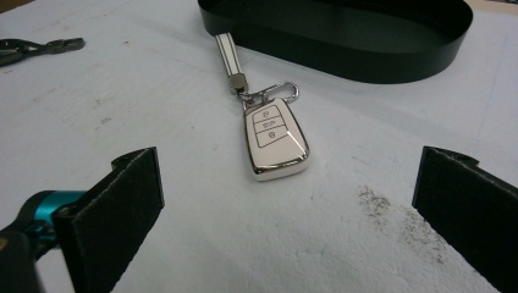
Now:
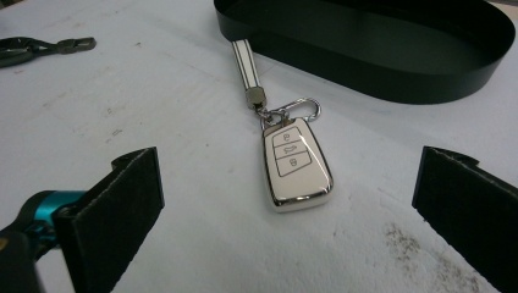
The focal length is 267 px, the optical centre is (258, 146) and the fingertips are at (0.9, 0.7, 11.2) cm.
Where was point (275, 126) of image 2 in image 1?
[255, 106]
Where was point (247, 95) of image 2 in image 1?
[229, 82]
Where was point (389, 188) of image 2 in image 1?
[362, 156]
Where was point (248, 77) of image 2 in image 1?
[230, 66]
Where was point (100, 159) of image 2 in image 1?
[90, 144]
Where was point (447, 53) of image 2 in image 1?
[417, 38]
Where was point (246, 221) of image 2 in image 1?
[229, 191]
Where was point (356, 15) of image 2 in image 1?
[333, 9]
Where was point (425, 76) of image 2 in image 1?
[393, 55]
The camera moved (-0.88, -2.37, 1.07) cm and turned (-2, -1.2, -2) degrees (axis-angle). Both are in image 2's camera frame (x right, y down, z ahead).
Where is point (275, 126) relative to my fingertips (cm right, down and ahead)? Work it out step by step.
In image 1: (255, 106)
Lens distortion: small
With the camera's turn undone = (255, 106) rotated by (2, 1.2, 2) degrees = (262, 96)
Disparity in y = 96 − 126 = -30 px
Pixels from centre = 96 − 146 = -50 px
Depth = (focal length × move down − pixels from centre × move ahead) / disparity = (267 × (-2.37) − (-50) × 1.07) / (-30) = (-632.79 − (-53.5)) / (-30) = -579.29 / (-30) = 19.3 cm
Right of the camera = (x − centre x) × depth / focal length = (275 − 258) × 19.3 / 267 = 1.2 cm
Down from the camera = (y − centre y) × depth / focal length = (126 − 146) × 19.3 / 267 = -1.4 cm
Offset = (right, down, depth) − fingertips = (1.2, -1.4, 19.3) − (0.9, 0.7, 11.2) = (0.3, -2.1, 8.1) cm
Is that point where the fingertips would close? no
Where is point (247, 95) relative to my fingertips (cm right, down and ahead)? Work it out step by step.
In image 1: (229, 82)
Lens distortion: small
With the camera's turn undone = (229, 82) rotated by (2, 1.2, 2) degrees = (237, 71)
Disparity in y = 71 − 95 = -24 px
Pixels from centre = 71 − 146 = -75 px
Depth = (focal length × move down − pixels from centre × move ahead) / disparity = (267 × (-2.37) − (-75) × 1.07) / (-24) = (-632.79 − (-80.25)) / (-24) = -552.54 / (-24) = 23.0 cm
Right of the camera = (x − centre x) × depth / focal length = (247 − 258) × 23.0 / 267 = -0.9 cm
Down from the camera = (y − centre y) × depth / focal length = (95 − 146) × 23.0 / 267 = -4.4 cm
Offset = (right, down, depth) − fingertips = (-0.9, -4.4, 23.0) − (0.9, 0.7, 11.2) = (-1.8, -5.1, 11.8) cm
Is that point where the fingertips would close? no
